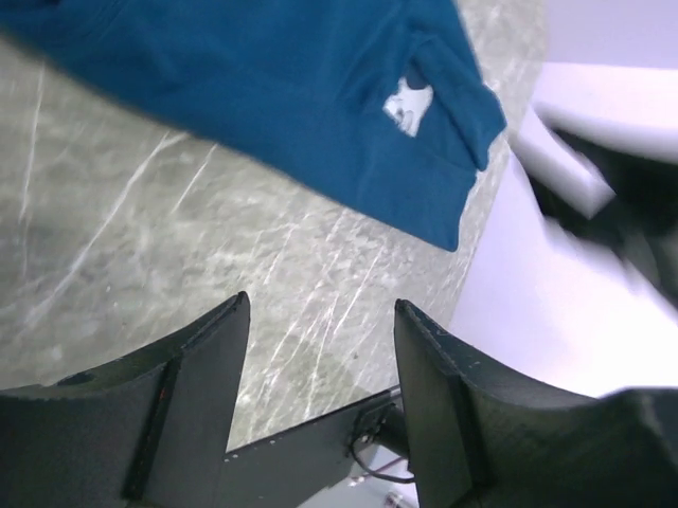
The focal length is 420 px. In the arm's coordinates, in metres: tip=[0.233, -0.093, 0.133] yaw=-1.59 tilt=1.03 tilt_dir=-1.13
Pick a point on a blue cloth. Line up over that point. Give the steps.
Blue cloth: at (288, 82)
Going straight down, the gripper lands at: (125, 225)
Error right in the picture ≈ 0.114 m
Error up in the picture ≈ 0.061 m
Picture right, in the arm's axes = (cos(yaw), sin(yaw)) = (cos(-1.59), sin(-1.59)) = (-0.019, -1.000)
Picture up, in the arm's axes = (-sin(yaw), cos(yaw)) = (1.000, -0.019)
Move = error right × picture right + error up × picture up = 0.114 × (-0.019, -1.000) + 0.061 × (1.000, -0.019) = (0.059, -0.115) m
Goal = tip + move = (0.233, -0.093) + (0.059, -0.115) = (0.292, -0.208) m
Distance to move = √(0.059² + (-0.115)²) = 0.129 m
Lined up before moving (within 0.02 m)? 0.129 ≥ 0.02, so no
